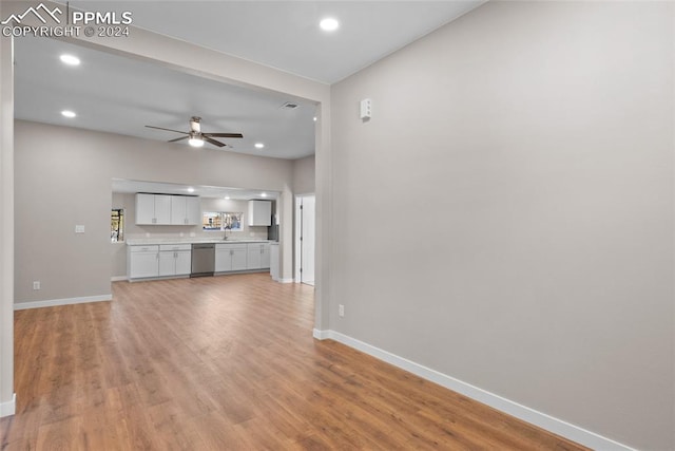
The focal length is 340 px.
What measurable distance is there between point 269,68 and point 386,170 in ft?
5.41

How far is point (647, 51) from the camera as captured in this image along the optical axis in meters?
1.80

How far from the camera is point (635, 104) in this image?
1.83 metres

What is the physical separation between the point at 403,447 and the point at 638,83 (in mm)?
2402

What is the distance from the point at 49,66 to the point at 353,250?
3.72 m

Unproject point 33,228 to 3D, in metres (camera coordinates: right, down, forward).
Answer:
(-4.87, 0.05, 5.44)

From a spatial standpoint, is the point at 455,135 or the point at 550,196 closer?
the point at 550,196

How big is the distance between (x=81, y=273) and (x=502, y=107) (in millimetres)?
6707

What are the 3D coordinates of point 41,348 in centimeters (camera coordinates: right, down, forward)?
(-317, 131, 364)

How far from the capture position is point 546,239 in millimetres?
2178

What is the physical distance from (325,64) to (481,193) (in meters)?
2.10

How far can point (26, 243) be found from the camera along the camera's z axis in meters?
5.39

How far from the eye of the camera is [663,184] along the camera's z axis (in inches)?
68.5

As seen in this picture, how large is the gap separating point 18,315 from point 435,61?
257 inches

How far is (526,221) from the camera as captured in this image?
228 centimetres

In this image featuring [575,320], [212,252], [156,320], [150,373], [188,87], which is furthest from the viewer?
[212,252]

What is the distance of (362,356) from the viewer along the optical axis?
3449mm

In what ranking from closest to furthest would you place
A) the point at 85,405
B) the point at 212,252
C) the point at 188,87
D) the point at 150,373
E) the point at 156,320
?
the point at 85,405 → the point at 150,373 → the point at 188,87 → the point at 156,320 → the point at 212,252

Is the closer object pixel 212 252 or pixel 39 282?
pixel 39 282

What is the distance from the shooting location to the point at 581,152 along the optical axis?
2023 mm

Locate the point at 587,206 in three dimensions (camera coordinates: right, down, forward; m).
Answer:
(1.47, -0.11, 2.00)

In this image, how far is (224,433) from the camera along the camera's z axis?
83.4 inches

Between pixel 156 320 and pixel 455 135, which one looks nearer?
pixel 455 135
